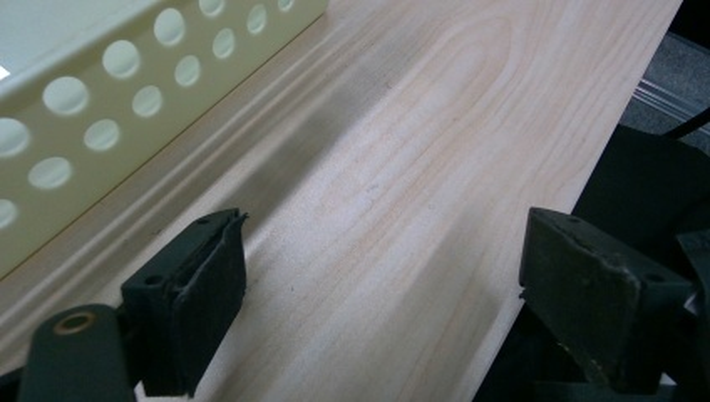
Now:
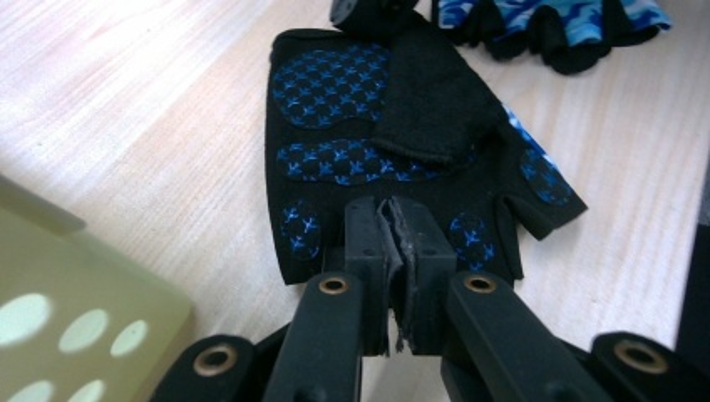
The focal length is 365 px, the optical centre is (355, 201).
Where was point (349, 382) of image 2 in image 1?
on the gripper
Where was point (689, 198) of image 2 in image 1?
[658, 26]
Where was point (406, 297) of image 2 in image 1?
on the gripper
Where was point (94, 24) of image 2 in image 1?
out of view
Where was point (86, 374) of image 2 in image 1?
out of view
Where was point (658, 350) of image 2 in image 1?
on the gripper
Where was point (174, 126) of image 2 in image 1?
out of view
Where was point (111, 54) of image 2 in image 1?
out of view
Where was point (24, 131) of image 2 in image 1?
out of view
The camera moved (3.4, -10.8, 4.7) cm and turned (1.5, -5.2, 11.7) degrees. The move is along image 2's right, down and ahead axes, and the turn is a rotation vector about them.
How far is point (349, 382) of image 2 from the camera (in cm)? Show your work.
Match in image 1: it moves with the camera, so can't triangulate
Estimated depth: about 4.7 cm
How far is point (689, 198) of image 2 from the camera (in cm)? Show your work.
Match in image 1: (658, 26)
Lens distortion: small
Without the rotation = (658, 26) rotated by (-1.5, 5.2, -11.7) degrees = (668, -40)
Parallax in y = -40 - 198 = -238 px
Pixels from centre = -40 - 201 = -241 px
Depth = (focal length * move down - pixels from centre * move ahead) / parallax = (365 * (-10.8) - (-241) * 4.7) / (-238) = (-3942 - (-1132.7)) / (-238) = -2809.3 / (-238) = 11.8 cm
